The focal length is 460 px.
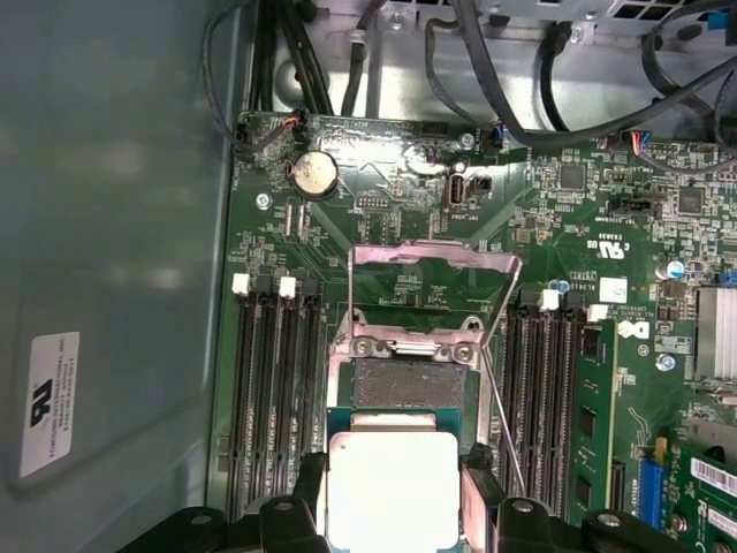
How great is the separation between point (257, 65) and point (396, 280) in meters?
0.133

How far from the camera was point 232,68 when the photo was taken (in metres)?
0.212

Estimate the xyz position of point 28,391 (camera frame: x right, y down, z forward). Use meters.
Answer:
(-0.072, 0.023, 0.095)

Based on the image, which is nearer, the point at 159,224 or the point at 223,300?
the point at 159,224

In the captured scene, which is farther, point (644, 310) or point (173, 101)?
point (644, 310)

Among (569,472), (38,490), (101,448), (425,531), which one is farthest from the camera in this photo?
(569,472)

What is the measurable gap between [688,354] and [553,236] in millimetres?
85

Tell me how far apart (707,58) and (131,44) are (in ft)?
0.899

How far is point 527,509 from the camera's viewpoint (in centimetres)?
10.8

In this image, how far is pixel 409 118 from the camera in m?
0.233

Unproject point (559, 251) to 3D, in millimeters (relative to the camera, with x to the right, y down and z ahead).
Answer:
(92, -15, 217)

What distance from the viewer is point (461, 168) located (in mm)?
207

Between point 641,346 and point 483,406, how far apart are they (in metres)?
0.082

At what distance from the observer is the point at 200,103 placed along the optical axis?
0.179 m

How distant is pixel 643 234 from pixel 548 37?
111 mm

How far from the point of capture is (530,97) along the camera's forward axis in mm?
234

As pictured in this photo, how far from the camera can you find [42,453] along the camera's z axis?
101 millimetres

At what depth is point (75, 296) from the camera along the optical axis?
108 millimetres

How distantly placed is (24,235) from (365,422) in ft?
0.359

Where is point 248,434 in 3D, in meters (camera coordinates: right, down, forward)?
(-0.055, 0.070, 0.211)

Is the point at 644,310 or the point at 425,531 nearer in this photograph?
the point at 425,531

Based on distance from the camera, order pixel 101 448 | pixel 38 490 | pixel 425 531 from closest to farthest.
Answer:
pixel 38 490, pixel 101 448, pixel 425 531

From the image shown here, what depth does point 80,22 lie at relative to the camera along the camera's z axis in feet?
0.317
